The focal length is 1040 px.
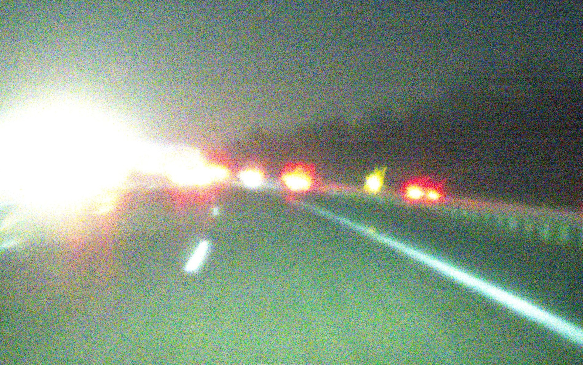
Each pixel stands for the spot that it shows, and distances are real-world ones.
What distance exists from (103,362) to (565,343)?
13.1 feet

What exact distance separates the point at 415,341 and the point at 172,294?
410 centimetres

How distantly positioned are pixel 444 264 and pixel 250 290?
5027 mm

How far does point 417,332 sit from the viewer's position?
31.7 ft

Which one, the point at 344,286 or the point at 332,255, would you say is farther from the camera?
the point at 332,255

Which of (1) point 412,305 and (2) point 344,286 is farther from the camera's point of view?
(2) point 344,286

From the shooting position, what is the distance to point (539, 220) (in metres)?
26.6

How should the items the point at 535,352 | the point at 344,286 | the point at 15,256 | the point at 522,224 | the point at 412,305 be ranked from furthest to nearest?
the point at 522,224 > the point at 15,256 > the point at 344,286 > the point at 412,305 > the point at 535,352

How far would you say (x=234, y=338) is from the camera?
368 inches

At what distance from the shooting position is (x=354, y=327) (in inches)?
392

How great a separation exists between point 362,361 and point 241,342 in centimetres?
133

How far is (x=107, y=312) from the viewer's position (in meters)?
10.9

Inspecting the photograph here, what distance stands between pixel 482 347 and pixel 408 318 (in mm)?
1635

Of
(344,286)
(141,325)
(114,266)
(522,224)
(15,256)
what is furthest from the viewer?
(522,224)

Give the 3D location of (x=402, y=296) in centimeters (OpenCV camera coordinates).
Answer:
(135, 140, 1246)

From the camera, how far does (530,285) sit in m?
13.4

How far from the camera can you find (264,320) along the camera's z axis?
34.1 feet

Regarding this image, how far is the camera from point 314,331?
9.85 metres

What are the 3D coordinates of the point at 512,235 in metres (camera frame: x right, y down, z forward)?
(5.32, 1.34, 24.84)

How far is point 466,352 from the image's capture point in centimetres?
857

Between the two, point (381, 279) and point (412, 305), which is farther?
point (381, 279)

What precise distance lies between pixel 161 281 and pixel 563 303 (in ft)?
17.1

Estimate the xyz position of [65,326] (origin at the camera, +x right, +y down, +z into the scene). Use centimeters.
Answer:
(-213, 139, 987)
